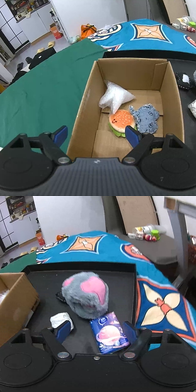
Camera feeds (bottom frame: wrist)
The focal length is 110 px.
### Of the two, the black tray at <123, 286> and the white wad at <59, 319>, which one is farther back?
The black tray

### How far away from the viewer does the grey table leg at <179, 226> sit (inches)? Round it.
Approximately 8 inches

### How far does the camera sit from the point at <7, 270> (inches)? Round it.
Approximately 19 inches

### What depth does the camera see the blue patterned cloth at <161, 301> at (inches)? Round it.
Approximately 9 inches

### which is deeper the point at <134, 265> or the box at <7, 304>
The point at <134, 265>

